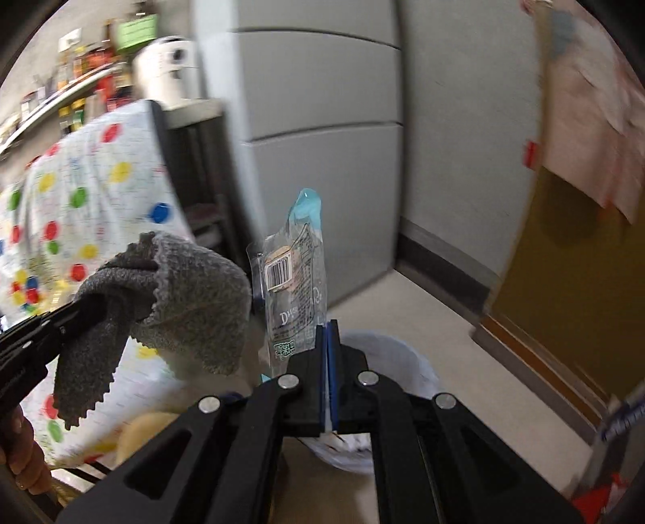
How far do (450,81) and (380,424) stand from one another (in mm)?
847

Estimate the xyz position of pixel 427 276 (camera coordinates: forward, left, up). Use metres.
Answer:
(0.966, -0.435, -0.020)

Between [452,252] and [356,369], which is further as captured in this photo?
[452,252]

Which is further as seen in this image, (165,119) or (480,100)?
(480,100)

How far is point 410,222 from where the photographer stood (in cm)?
92.9

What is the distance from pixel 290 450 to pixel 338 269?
0.577 meters

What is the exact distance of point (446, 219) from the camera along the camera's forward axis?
0.787 metres

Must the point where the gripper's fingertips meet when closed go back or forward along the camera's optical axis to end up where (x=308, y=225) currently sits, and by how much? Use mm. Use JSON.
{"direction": "forward", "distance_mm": 25}

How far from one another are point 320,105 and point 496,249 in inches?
26.58

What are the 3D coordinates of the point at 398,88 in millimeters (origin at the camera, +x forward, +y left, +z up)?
(582, -234, 560)

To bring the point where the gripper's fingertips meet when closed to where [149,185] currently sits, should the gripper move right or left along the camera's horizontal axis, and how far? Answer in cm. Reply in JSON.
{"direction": "left", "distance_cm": 35.8}

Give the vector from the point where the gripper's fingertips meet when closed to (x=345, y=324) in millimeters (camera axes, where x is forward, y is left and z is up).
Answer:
(710, -81, -145)

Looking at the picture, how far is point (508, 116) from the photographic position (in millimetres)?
429

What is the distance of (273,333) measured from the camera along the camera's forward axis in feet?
0.486

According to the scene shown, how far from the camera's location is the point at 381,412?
0.200ft

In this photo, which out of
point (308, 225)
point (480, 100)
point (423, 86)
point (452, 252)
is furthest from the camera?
point (452, 252)

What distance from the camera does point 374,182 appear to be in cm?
72.6

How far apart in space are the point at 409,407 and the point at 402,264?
40.42 inches

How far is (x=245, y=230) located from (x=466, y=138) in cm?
74.8

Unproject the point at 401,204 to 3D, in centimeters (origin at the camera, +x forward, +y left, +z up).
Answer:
(92.7, -31.7, 26.5)

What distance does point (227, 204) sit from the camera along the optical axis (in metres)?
0.671

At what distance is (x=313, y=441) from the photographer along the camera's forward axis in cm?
31.8

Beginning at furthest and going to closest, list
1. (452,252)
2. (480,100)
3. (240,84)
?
(452,252), (480,100), (240,84)

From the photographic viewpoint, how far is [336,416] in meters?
0.066

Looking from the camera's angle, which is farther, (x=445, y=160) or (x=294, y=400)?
(x=445, y=160)

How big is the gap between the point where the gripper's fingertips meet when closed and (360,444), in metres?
0.297

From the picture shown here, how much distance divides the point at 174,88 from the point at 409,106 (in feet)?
2.509
